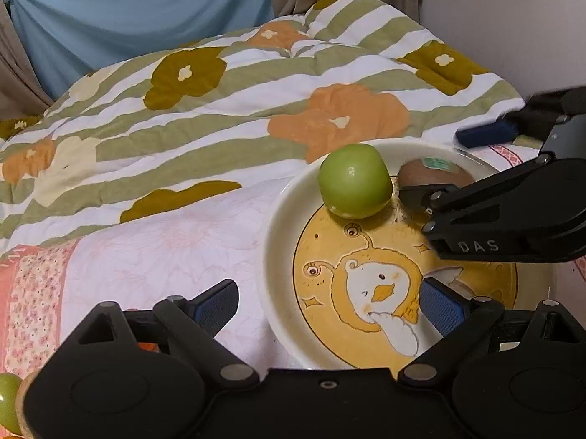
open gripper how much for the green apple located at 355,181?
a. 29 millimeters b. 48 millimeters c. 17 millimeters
b
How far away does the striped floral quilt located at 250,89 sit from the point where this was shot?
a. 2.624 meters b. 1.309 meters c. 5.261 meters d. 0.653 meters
d
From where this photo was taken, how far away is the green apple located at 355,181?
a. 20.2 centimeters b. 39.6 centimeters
a
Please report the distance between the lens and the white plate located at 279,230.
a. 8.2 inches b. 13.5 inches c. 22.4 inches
a
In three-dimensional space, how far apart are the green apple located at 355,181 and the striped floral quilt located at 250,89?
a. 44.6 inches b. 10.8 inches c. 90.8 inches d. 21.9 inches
d
